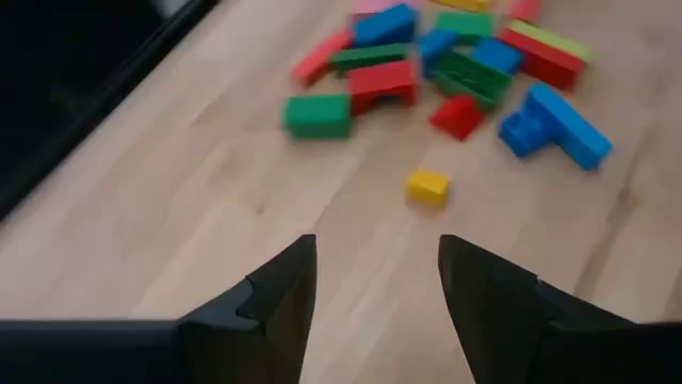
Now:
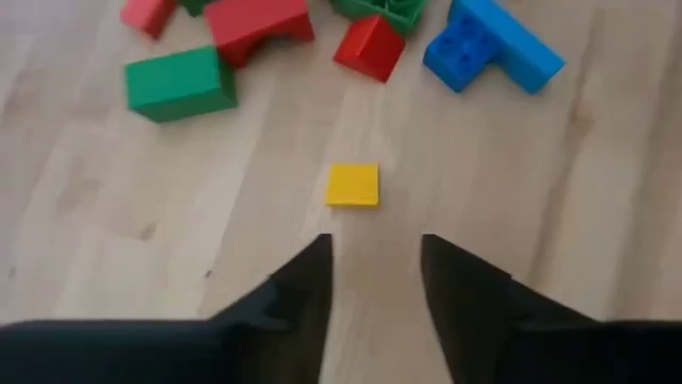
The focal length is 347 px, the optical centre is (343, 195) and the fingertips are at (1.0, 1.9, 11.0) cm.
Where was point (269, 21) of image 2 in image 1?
[388, 85]
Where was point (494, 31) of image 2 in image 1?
[555, 115]
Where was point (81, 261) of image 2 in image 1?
[209, 218]
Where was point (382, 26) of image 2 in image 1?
[468, 102]
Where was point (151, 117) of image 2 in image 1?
[294, 132]
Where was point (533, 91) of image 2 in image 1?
[586, 167]
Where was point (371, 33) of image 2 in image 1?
[459, 106]
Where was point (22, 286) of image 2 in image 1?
[166, 227]
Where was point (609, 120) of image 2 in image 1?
[654, 204]
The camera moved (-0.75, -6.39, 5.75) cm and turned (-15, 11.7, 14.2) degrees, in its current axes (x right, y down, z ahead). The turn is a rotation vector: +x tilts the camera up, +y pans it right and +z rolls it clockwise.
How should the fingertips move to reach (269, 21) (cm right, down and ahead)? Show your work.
Same point in image 1: (388, 85)
Lens distortion: small
Corrected for the turn = (388, 85) rotated by (15, -11.7, -14.2) degrees = (274, -26)
Disparity in y = -26 − 21 = -47 px
Pixels from centre = -26 − 195 = -221 px
Depth = (focal length × move down − pixels from centre × move ahead) / disparity = (347 × (-6.39) − (-221) × 5.75) / (-47) = (-2217.33 − (-1270.75)) / (-47) = -946.58 / (-47) = 20.1 cm
Right of the camera = (x − centre x) × depth / focal length = (269 − 343) × 20.1 / 347 = -4.3 cm
Down from the camera = (y − centre y) × depth / focal length = (21 − 195) × 20.1 / 347 = -10.1 cm
Offset = (right, down, depth) − fingertips = (-4.3, -10.1, 20.1) − (1.0, 1.9, 11.0) = (-5.3, -12.0, 9.1) cm
Between the fingers? no
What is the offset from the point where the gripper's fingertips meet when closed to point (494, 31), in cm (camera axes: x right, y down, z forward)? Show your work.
Same point in image 1: (555, 115)
Lens distortion: small
Corrected for the turn = (555, 115) rotated by (15, -11.7, -14.2) degrees = (449, -20)
Disparity in y = -20 − 31 = -51 px
Pixels from centre = -20 − 195 = -215 px
Depth = (focal length × move down − pixels from centre × move ahead) / disparity = (347 × (-6.39) − (-215) × 5.75) / (-51) = (-2217.33 − (-1236.25)) / (-51) = -981.08 / (-51) = 19.2 cm
Right of the camera ≈ 8.5 cm
Down from the camera ≈ -9.2 cm
Offset = (right, down, depth) − fingertips = (8.5, -9.2, 19.2) − (1.0, 1.9, 11.0) = (7.5, -11.1, 8.2) cm
Between the fingers? no
